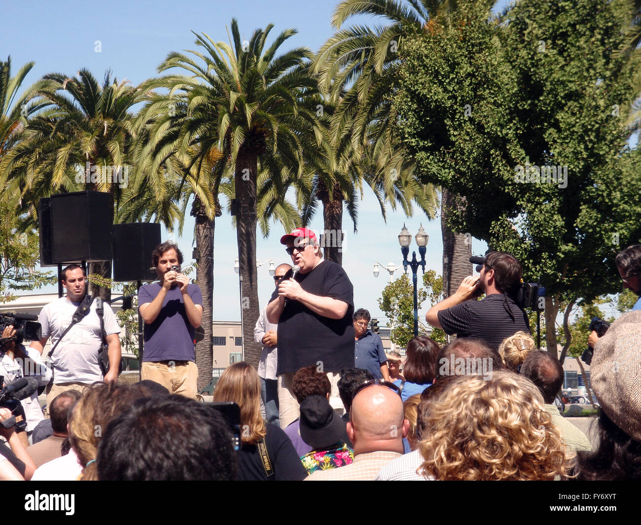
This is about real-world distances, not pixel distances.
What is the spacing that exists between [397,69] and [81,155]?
9286mm

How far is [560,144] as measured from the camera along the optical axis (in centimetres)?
1620

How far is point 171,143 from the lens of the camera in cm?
1611

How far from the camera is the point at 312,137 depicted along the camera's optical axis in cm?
1658

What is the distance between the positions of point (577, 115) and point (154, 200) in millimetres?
13168

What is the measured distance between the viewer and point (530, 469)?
2072 millimetres

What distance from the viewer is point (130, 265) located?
9.52 m

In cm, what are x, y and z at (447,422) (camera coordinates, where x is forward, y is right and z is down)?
(209, 41, 52)

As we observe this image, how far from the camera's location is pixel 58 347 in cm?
580

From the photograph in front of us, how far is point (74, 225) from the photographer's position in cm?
767

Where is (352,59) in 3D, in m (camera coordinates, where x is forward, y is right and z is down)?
(16.81, 0.83, -5.27)

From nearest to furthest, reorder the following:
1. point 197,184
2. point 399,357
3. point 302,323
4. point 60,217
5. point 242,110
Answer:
point 302,323 → point 60,217 → point 399,357 → point 242,110 → point 197,184

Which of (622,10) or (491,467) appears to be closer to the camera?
(491,467)

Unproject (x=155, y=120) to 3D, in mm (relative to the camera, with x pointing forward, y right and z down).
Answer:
(17875, -4578, -3930)

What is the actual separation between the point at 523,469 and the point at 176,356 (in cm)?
413

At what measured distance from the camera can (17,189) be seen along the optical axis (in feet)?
68.1

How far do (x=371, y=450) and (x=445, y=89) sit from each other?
15079mm

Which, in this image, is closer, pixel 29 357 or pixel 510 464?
pixel 510 464

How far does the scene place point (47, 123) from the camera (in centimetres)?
1920

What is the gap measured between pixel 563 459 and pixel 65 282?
504 centimetres

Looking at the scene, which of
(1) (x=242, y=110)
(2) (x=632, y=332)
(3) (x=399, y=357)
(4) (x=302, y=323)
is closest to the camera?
(2) (x=632, y=332)

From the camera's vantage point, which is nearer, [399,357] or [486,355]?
[486,355]
